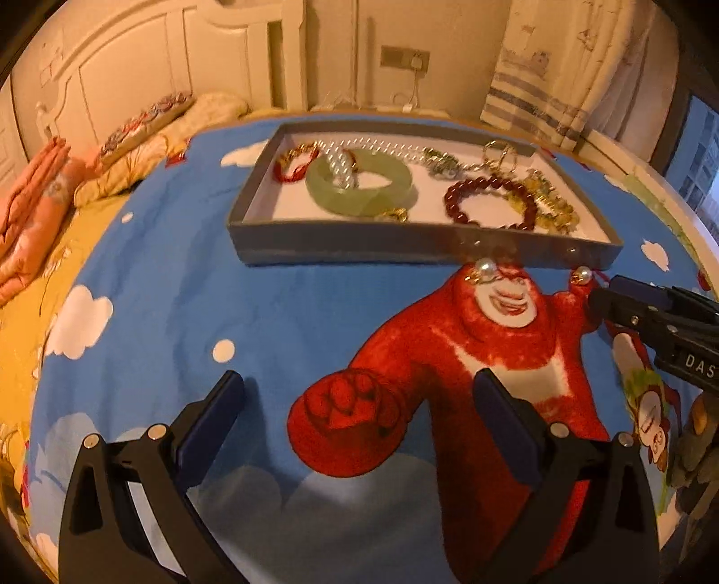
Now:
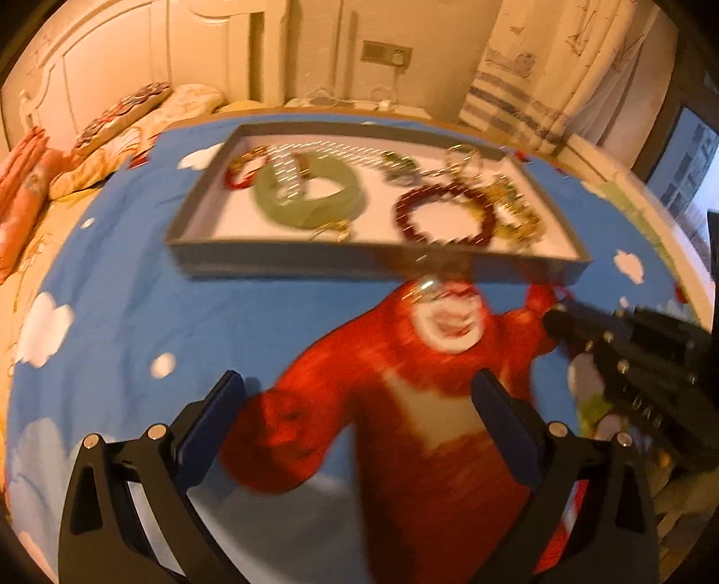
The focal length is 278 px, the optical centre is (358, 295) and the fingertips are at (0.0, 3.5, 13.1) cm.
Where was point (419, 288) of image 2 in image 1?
[477, 270]
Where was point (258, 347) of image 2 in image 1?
[327, 329]
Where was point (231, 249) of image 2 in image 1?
[294, 233]
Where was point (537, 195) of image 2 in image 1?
[568, 187]
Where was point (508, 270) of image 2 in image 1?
[550, 255]
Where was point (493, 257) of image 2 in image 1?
[538, 240]
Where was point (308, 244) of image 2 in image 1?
[372, 225]
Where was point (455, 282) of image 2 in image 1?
[505, 266]
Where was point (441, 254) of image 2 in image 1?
[492, 239]
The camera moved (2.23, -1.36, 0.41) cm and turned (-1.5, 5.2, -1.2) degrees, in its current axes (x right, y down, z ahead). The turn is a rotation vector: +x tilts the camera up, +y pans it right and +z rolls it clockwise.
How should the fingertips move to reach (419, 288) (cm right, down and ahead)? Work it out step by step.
In image 1: (477, 270)
Lens distortion: too large to triangulate
Depth by eye ≈ 15.5 cm
Right of the camera = (x − centre x) × depth / focal length = (419 − 358) × 15.5 / 278 = 3.4 cm
Down from the camera = (y − centre y) × depth / focal length = (288 − 295) × 15.5 / 278 = -0.4 cm
From the fingertips = (right, down, depth) − fingertips = (3.4, -0.4, 15.5) − (0.0, 3.5, 13.1) = (3.4, -3.9, 2.4) cm
Would the fingertips close on that exact spot? no
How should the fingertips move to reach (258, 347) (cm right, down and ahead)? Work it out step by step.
In image 1: (327, 329)
Lens distortion: too large to triangulate
Depth by eye ≈ 12.9 cm
Right of the camera ≈ -4.9 cm
Down from the camera ≈ 2.6 cm
From the fingertips = (right, down, depth) − fingertips = (-4.9, 2.6, 12.9) − (0.0, 3.5, 13.1) = (-4.9, -0.9, -0.2) cm
Would the fingertips close on that exact spot? maybe
